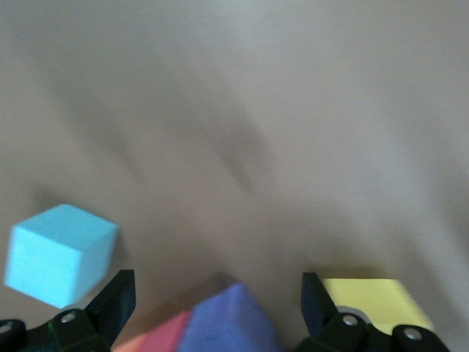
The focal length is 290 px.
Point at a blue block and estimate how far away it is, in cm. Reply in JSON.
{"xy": [61, 247], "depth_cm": 22.9}
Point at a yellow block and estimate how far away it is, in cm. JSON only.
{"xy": [383, 298], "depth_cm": 23.0}
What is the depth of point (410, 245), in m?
0.249
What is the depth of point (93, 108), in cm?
26.0
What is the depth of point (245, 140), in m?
0.248
